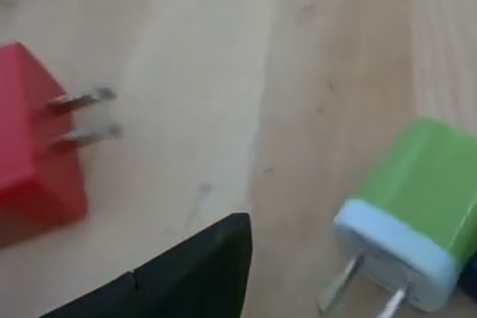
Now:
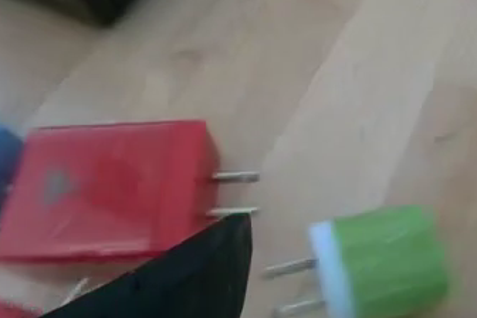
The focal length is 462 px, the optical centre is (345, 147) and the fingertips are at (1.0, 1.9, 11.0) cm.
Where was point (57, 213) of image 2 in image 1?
out of view
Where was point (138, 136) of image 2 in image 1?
out of view
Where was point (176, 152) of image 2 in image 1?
out of view
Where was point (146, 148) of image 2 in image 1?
out of view
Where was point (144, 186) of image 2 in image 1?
out of view
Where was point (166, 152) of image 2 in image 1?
out of view
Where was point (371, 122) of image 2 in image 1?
[228, 15]
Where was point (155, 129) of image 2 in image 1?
out of view
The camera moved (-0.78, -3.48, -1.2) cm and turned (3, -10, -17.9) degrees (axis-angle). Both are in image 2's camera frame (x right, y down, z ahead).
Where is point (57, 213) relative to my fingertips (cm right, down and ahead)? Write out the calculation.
Match in image 1: out of view, so can't triangulate
Estimated depth ≈ 13.3 cm
Right of the camera = (x - centre x) · depth / focal length = (57 - 345) · 13.3 / 462 = -8.3 cm
Down from the camera = (y - centre y) · depth / focal length = (213 - 147) · 13.3 / 462 = 1.9 cm
Offset = (right, down, depth) - fingertips = (-8.3, 1.9, 13.3) - (1.0, 1.9, 11.0) = (-9.3, 0.0, 2.3) cm
Between the fingers? no
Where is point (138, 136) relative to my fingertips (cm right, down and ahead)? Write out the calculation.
Match in image 1: out of view, so can't triangulate
Estimated depth ≈ 14.4 cm
Right of the camera = (x - centre x) · depth / focal length = (138 - 345) · 14.4 / 462 = -6.5 cm
Down from the camera = (y - centre y) · depth / focal length = (136 - 147) · 14.4 / 462 = -0.3 cm
Offset = (right, down, depth) - fingertips = (-6.5, -0.3, 14.4) - (1.0, 1.9, 11.0) = (-7.5, -2.2, 3.4) cm
Between the fingers? no
